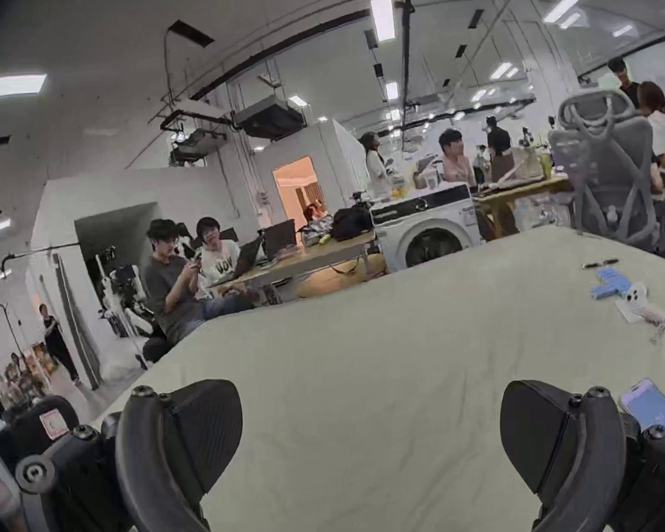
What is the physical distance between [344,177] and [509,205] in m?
5.384

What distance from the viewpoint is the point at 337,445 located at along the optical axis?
37.8cm

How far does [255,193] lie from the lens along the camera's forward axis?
6.278 metres

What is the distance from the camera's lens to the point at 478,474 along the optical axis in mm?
227

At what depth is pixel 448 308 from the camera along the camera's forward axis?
671mm

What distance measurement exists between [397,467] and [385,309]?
0.558 metres

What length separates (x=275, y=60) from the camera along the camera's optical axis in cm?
502.1

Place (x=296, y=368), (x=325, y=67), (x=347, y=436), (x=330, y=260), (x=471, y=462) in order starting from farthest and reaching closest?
(x=325, y=67) → (x=330, y=260) → (x=296, y=368) → (x=347, y=436) → (x=471, y=462)

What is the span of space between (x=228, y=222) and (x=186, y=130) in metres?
2.459

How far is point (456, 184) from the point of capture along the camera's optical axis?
1283mm

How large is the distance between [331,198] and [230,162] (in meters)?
2.780

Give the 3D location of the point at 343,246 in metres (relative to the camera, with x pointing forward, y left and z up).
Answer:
(1.339, -0.058, 0.099)

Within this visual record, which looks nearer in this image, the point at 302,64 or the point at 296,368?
the point at 296,368

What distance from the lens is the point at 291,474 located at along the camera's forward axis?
13.40 inches

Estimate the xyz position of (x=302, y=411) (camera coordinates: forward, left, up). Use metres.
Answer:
(0.493, 0.072, -0.307)

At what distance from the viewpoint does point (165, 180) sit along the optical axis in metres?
4.666

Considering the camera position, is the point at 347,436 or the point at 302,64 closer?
the point at 347,436

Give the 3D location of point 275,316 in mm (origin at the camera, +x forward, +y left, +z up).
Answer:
(1144, 264, -228)

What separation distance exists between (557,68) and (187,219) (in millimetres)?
9109

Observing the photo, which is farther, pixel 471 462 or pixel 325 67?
pixel 325 67

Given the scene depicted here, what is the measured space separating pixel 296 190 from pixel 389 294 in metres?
6.066

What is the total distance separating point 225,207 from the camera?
6.078 m

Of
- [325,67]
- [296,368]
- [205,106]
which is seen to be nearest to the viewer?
[296,368]
